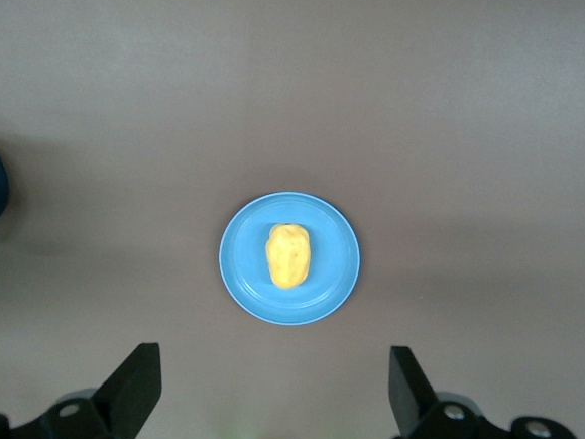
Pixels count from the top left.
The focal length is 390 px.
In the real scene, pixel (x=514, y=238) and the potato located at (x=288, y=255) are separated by three hundred twenty-four millimetres, point to point.
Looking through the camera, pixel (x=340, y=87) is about five hundred twelve millimetres away.
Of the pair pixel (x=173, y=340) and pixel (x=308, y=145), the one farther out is pixel (x=173, y=340).
